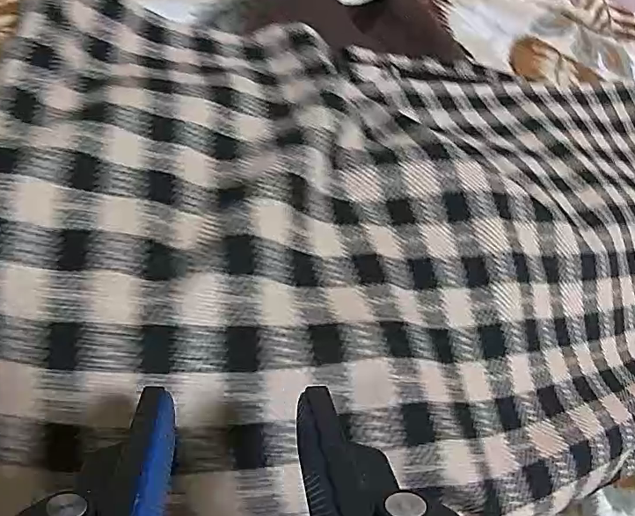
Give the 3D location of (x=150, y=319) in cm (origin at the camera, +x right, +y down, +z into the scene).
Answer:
(-4.7, 1.8, 14.8)

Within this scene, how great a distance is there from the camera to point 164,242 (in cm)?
16.3

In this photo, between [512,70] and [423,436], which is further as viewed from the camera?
[512,70]

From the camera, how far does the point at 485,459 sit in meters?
0.17

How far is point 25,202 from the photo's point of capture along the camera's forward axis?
14.5 cm

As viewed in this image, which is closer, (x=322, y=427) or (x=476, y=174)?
(x=322, y=427)

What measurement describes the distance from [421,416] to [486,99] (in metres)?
0.26

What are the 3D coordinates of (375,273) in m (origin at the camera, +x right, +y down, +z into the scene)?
(0.021, 0.006, 0.197)

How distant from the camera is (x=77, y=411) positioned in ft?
0.42

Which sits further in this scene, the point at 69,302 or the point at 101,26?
the point at 101,26

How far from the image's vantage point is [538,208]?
0.788ft

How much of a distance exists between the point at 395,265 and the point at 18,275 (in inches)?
5.17

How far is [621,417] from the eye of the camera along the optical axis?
203mm

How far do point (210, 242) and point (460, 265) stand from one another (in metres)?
0.10

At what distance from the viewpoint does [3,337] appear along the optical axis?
125 millimetres

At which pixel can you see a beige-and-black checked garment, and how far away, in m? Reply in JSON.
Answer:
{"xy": [331, 220], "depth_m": 0.202}

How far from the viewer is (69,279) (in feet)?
0.47

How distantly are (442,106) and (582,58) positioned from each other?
35.1 cm
